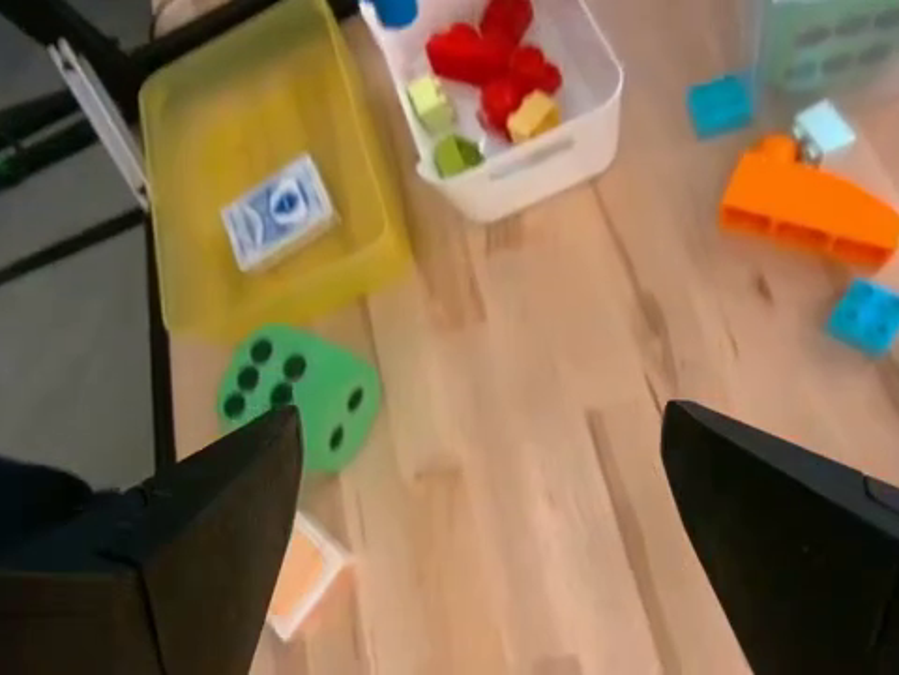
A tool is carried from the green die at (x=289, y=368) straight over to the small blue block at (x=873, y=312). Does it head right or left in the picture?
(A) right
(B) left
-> (A) right
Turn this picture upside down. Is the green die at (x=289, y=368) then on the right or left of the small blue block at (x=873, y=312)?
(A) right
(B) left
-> (A) right
